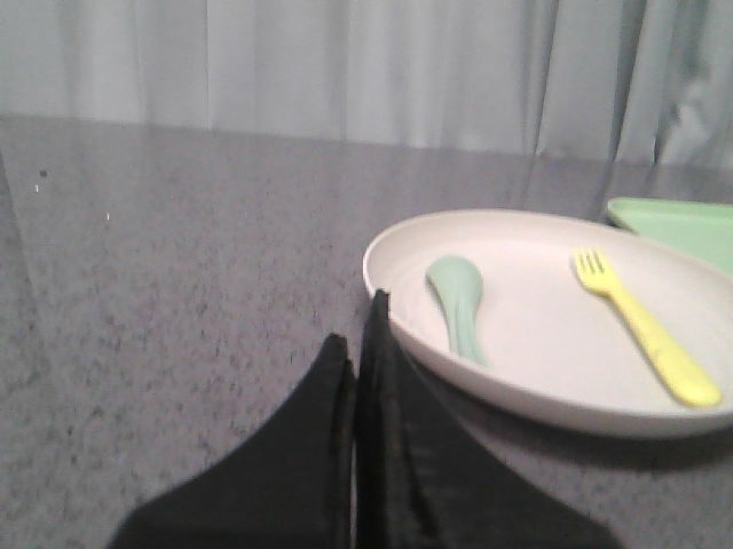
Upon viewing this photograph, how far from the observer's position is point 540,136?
0.760 metres

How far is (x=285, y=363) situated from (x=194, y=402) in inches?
1.91

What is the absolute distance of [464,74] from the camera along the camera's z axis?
732mm

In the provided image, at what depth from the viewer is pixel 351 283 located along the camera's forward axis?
0.367 m

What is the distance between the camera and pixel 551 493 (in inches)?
8.49

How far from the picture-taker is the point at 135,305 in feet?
1.051

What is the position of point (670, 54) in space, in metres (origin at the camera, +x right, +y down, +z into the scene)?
(0.388, -0.250, 0.726)

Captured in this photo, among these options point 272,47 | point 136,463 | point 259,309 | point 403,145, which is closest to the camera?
point 136,463

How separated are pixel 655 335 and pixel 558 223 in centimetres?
13.1

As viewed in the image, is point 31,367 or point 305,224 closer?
point 31,367

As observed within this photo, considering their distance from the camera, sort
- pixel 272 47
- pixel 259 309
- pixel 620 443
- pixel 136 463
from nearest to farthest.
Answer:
pixel 136 463
pixel 620 443
pixel 259 309
pixel 272 47

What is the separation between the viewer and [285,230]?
0.446 metres

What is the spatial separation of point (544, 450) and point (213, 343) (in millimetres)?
166

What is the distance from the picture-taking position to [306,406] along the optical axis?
0.289 feet

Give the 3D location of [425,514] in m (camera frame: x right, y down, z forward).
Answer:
(0.006, 0.029, 0.063)

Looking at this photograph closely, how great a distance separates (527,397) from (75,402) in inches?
7.52

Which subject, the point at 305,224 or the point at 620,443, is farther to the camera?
the point at 305,224

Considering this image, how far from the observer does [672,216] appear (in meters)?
0.541

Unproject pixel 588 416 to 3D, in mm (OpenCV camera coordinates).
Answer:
(86, 66, 221)

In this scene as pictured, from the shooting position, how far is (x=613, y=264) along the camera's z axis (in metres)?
0.390

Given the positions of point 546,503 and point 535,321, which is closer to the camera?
point 546,503

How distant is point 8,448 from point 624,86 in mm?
759

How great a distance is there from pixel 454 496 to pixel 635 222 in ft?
1.692
